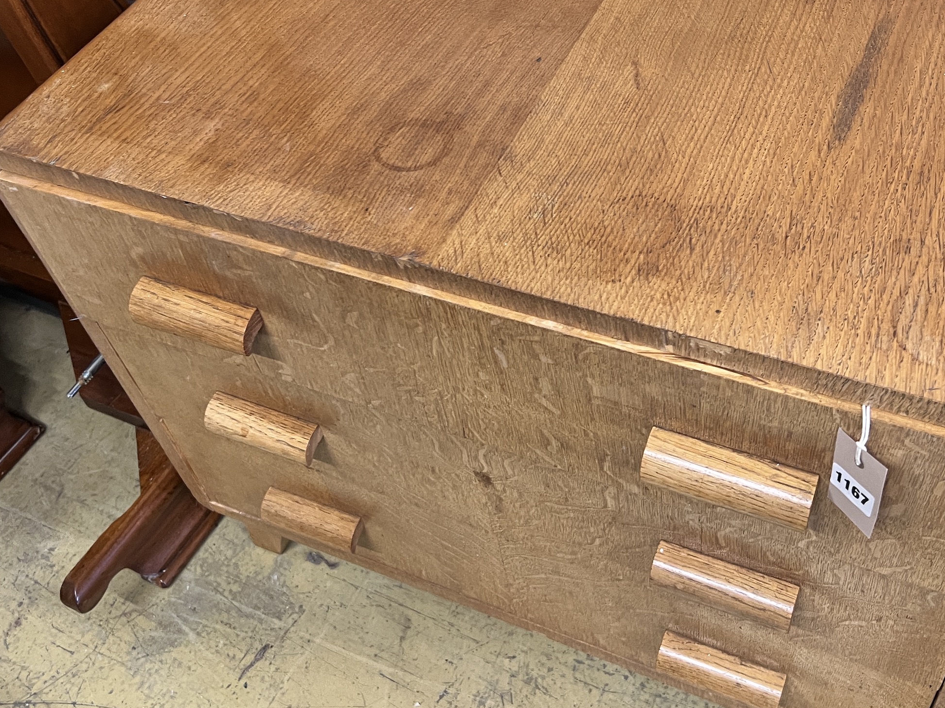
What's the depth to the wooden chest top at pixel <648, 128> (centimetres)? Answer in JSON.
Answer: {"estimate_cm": 83.6}
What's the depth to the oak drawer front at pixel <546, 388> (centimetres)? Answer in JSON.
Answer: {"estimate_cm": 81.4}
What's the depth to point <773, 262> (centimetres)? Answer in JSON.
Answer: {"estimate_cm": 74.9}
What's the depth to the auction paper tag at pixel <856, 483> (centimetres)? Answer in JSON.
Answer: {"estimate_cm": 74.5}
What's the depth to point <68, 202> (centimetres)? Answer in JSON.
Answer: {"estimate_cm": 87.0}
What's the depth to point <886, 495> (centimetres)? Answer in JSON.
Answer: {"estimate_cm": 75.4}
